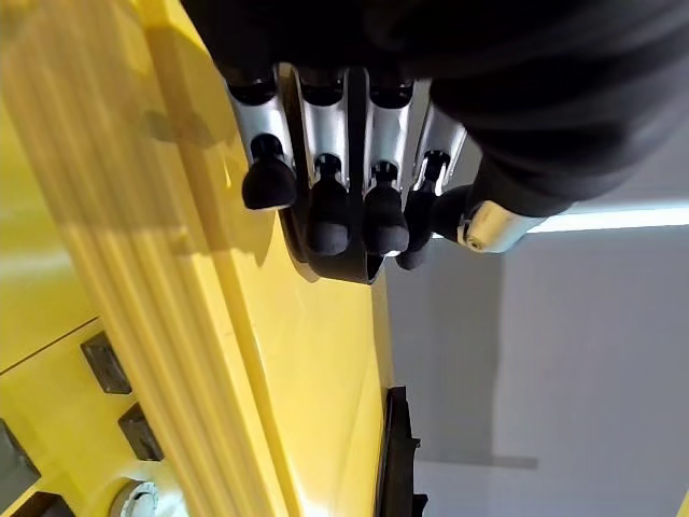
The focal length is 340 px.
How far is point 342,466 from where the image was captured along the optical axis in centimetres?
30.7

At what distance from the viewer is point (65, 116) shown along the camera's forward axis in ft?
0.360

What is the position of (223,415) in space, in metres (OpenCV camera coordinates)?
(-0.060, 0.065, 0.157)

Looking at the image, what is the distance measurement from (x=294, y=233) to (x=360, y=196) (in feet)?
0.153

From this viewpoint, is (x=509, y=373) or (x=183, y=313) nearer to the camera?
(x=183, y=313)

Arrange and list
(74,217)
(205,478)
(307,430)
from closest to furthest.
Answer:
(74,217), (205,478), (307,430)

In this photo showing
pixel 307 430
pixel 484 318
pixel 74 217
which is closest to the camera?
pixel 74 217

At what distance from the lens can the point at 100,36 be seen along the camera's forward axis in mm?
100

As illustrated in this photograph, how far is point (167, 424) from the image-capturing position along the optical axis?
0.532ft

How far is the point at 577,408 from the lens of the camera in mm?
813

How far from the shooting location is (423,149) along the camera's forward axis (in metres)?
0.121

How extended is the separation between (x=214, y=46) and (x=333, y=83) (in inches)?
1.29

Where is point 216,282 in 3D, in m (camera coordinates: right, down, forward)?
(-0.056, 0.002, 0.139)

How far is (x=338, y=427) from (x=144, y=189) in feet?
0.804

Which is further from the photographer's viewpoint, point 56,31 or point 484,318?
point 484,318

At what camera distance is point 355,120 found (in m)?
0.130

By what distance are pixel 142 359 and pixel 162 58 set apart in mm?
117

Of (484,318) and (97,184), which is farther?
(484,318)

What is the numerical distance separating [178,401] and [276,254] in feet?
0.270

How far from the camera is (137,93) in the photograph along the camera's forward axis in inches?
4.23

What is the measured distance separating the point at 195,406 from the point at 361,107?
14.9 centimetres

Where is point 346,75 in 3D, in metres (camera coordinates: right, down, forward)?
(-0.001, -0.061, 0.102)

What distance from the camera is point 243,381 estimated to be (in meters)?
0.156
